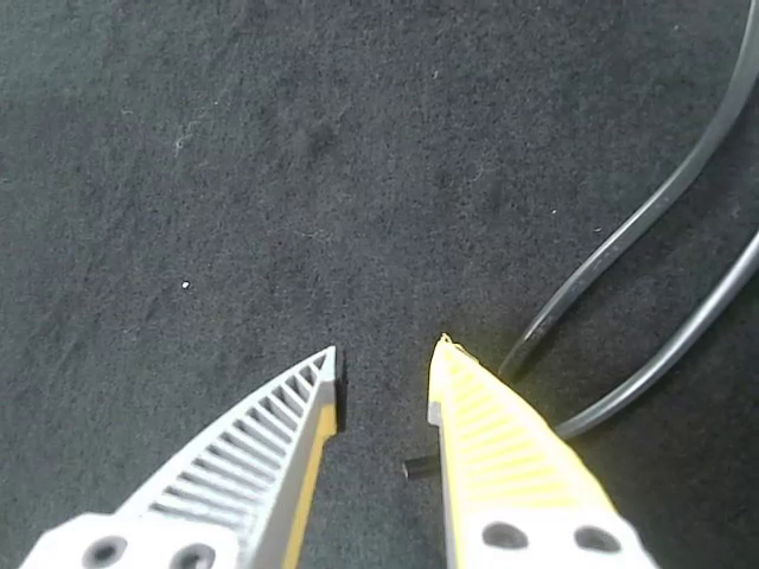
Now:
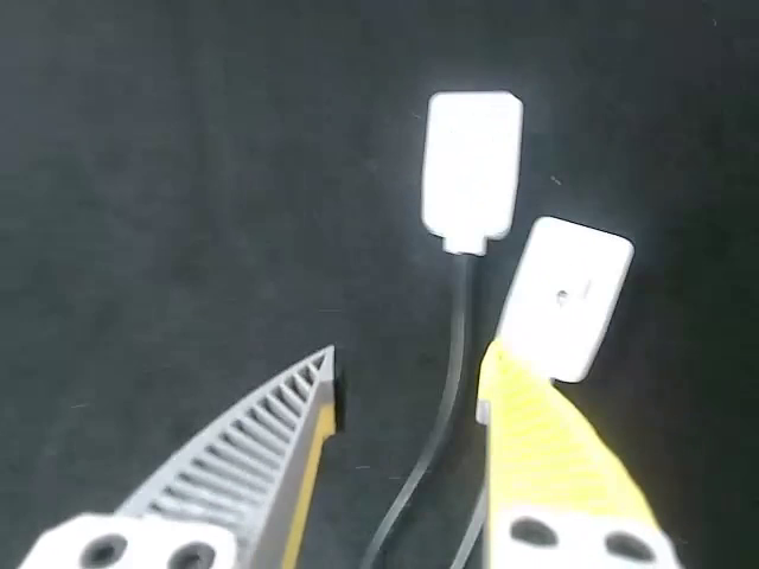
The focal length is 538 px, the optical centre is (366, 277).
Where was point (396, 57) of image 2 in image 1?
out of view
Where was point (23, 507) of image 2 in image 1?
[123, 212]
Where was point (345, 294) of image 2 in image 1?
[569, 0]
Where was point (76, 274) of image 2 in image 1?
out of view
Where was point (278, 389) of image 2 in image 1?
on the gripper
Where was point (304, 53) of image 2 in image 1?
out of view
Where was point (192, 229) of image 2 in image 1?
out of view
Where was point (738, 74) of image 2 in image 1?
out of view
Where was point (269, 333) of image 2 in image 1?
[452, 43]
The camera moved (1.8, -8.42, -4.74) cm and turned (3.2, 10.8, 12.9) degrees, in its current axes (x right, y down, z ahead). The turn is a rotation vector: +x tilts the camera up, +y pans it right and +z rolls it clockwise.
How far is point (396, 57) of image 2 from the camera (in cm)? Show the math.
Match in image 1: out of view, so can't triangulate
Depth ≈ 22.8 cm
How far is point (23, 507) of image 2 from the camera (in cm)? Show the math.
Match in image 1: (123, 212)
Lens distortion: small
Corrected for the turn = (123, 212) rotated by (-3.2, -10.8, -12.9) degrees = (-17, 311)
Shift in y = 311 − 507 = -196 px
Pixels from centre = 311 − 277 = 34 px
Depth = (focal length × move down − pixels from centre × move ahead) / shift = (538 × (-8.42) − 34 × (-4.74)) / (-196) = (-4529.96 − (-161.16)) / (-196) = -4368.8 / (-196) = 22.3 cm
